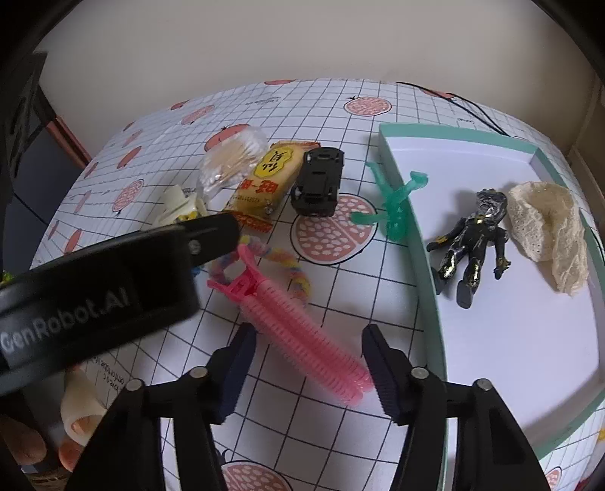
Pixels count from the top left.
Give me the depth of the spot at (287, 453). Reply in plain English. That's 11.1 cm.
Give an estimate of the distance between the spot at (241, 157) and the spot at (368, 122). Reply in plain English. Somewhere around 15.8 cm.
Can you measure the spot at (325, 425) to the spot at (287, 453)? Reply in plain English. Looks like 3.2 cm.
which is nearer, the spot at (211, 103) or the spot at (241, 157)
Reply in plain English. I'd say the spot at (241, 157).
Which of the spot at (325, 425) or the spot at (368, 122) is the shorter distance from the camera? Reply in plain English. The spot at (325, 425) is closer.
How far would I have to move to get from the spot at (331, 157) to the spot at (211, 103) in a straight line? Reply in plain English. Best guess: 38.2 cm.
